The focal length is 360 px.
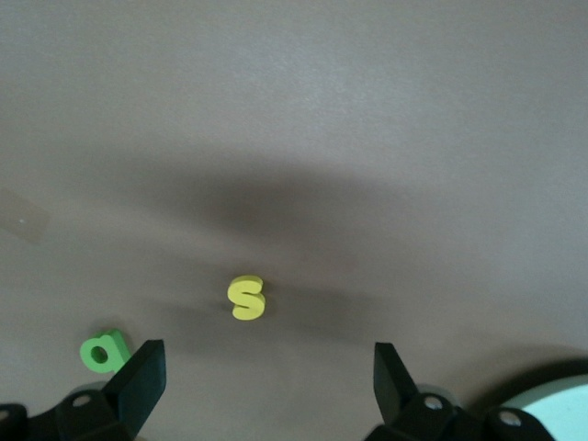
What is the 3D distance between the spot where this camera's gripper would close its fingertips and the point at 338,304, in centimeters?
6.2

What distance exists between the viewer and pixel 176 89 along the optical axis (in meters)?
0.19

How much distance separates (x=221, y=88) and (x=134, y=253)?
106mm

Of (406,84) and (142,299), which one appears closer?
(406,84)

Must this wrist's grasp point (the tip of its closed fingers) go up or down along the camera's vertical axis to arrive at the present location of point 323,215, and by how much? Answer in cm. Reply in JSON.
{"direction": "up", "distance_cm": 6.3}

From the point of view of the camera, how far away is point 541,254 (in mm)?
205

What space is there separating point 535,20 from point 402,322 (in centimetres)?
17.6

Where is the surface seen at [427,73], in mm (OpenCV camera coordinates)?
(69, -77, 184)

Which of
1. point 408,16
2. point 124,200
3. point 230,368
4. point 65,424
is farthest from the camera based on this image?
point 230,368

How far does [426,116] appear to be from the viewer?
0.620 feet

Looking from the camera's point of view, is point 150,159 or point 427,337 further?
point 427,337

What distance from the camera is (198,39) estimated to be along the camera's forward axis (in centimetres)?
18.2

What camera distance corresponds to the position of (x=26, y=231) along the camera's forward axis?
0.20 meters

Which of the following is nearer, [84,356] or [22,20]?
[22,20]

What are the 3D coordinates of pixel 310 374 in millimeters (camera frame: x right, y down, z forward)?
(9, 96, 223)

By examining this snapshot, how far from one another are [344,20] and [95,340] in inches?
8.98

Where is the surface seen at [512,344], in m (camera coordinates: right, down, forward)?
(0.133, 0.076, 0.217)

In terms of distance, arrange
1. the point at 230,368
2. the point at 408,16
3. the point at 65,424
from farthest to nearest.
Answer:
the point at 230,368, the point at 408,16, the point at 65,424

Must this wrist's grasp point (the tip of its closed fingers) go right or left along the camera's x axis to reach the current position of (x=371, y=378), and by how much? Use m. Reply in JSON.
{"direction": "right", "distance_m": 0.058}

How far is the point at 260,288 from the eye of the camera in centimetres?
20.4

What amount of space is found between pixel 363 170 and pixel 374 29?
71 millimetres

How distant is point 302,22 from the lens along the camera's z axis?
180 millimetres

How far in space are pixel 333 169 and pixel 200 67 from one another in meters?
0.09

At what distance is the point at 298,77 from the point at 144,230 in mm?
121

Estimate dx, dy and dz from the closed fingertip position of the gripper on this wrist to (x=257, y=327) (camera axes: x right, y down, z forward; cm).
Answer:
(-1.3, 0.5, 5.3)

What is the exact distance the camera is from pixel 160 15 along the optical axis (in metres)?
0.18

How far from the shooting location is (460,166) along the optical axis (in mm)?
195
